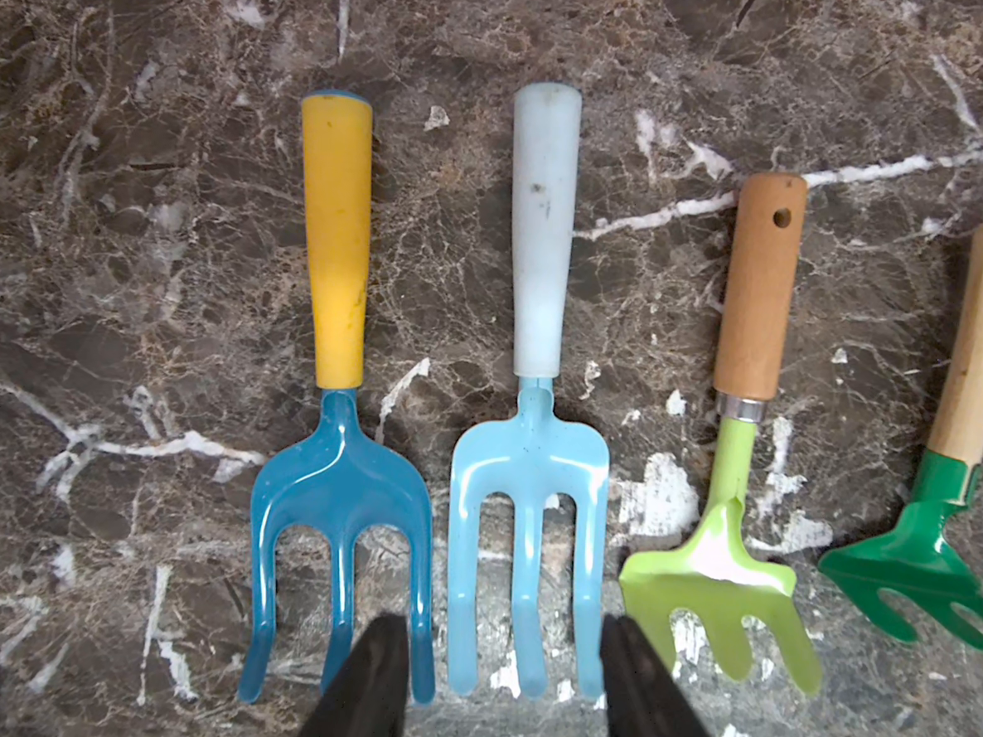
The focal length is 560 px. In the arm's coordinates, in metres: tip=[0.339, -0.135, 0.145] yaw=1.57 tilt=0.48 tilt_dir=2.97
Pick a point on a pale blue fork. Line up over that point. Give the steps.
Pale blue fork: pixel (530, 505)
Spot straight below the gripper: (476, 469)
Error right in the image ≈ 0.021 m
Error up in the image ≈ -0.014 m
Image right, in the arm's axes = (cos(yaw), sin(yaw)) = (cos(1.57), sin(1.57)) = (0.001, 1.000)
Image up, in the arm's axes = (-sin(yaw), cos(yaw)) = (-1.000, 0.001)
Move = error right × image right + error up × image up = 0.021 × (0.001, 1.000) + (-0.014) × (-1.000, 0.001) = (0.014, 0.021) m
Goal = tip + move = (0.339, -0.135) + (0.014, 0.021) = (0.353, -0.114) m
Distance to move = √(0.014² + 0.021²) = 0.025 m
Lined up to begin with (within 0.02 m)? 0.025 ≥ 0.02, so no
